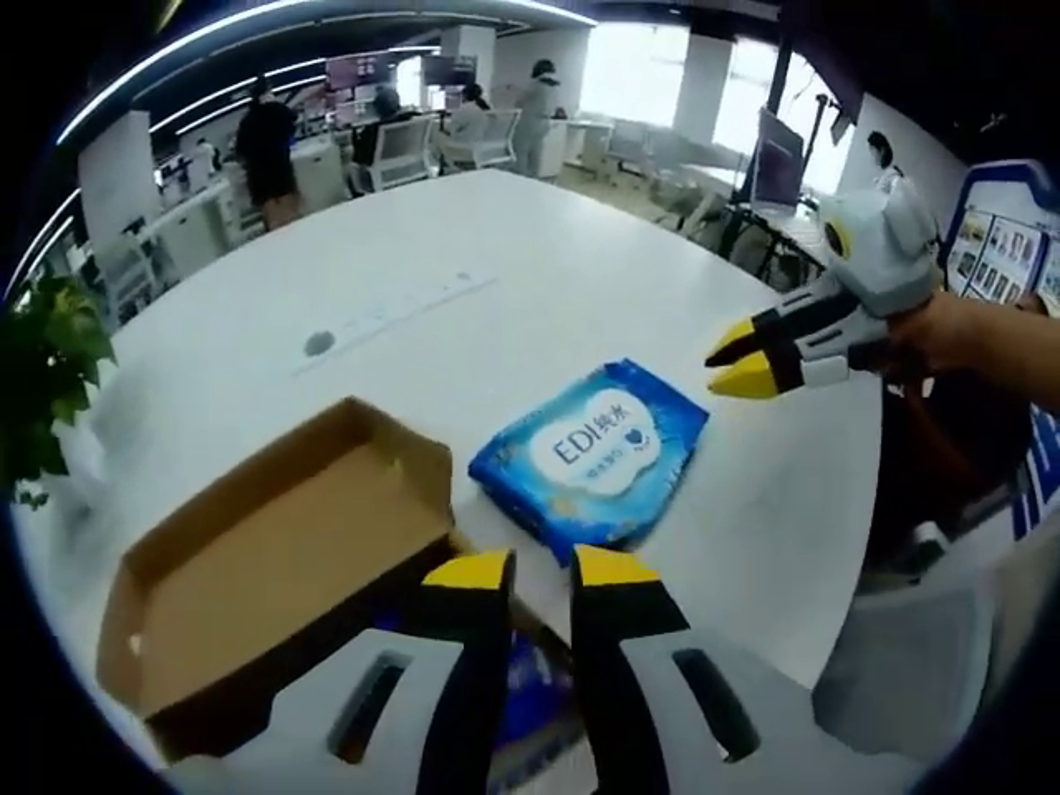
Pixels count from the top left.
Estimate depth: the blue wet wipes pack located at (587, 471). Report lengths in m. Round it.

0.23m

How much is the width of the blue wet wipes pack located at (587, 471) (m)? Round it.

0.12m

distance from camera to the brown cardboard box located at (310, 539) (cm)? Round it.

18cm

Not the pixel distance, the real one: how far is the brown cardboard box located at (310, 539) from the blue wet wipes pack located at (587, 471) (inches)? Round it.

8in

